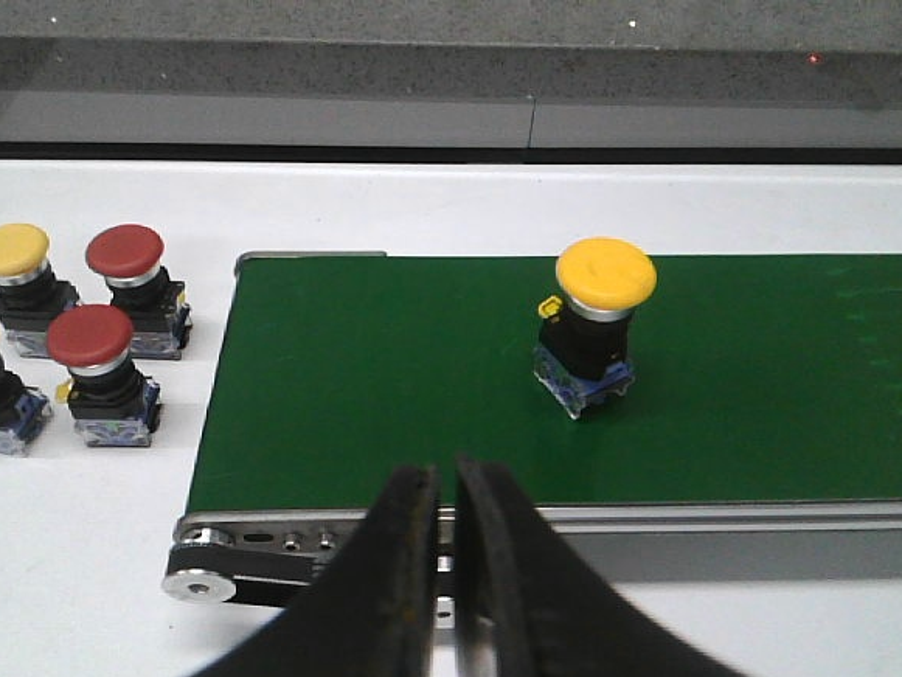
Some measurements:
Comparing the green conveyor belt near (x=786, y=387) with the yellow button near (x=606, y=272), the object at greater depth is the green conveyor belt.
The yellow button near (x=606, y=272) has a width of 3.9 centimetres.
